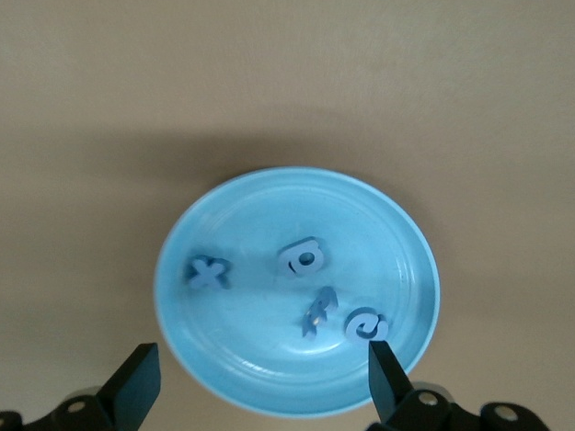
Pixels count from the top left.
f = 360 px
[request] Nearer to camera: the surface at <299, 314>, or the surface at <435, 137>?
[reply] surface at <435, 137>
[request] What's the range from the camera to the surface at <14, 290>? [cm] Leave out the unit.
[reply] 28.1
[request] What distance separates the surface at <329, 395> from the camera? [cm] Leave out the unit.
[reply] 27.7
